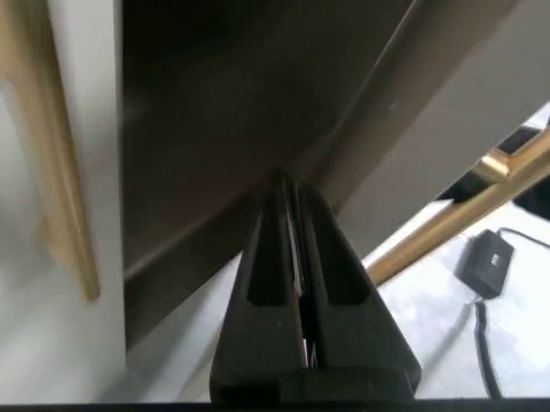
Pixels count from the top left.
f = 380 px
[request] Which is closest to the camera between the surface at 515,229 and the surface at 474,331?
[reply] The surface at 474,331
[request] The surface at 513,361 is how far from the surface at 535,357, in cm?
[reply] Approximately 8.4 centimeters
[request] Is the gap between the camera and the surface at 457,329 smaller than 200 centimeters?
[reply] Yes
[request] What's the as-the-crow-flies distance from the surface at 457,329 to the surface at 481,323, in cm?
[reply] Approximately 8.6 centimeters
